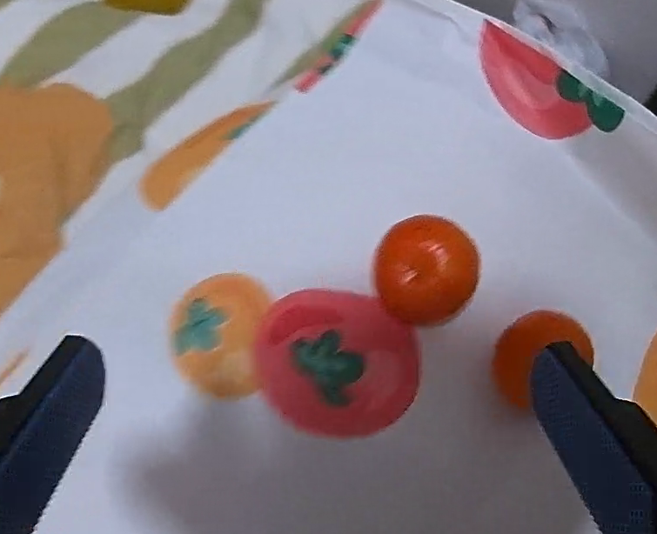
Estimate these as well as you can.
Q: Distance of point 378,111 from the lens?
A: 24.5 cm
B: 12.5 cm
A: A
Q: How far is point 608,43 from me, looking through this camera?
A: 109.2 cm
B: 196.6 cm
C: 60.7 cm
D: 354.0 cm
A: C
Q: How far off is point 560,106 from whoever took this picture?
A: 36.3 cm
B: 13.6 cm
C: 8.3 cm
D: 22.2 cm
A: D
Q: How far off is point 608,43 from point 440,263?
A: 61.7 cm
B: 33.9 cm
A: A
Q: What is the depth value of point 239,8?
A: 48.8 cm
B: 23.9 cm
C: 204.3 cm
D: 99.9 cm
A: A
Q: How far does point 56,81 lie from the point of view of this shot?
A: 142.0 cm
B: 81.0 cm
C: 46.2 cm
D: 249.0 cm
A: C
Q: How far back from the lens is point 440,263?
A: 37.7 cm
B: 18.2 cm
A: B
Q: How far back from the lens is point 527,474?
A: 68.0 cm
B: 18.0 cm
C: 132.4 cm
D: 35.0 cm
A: B
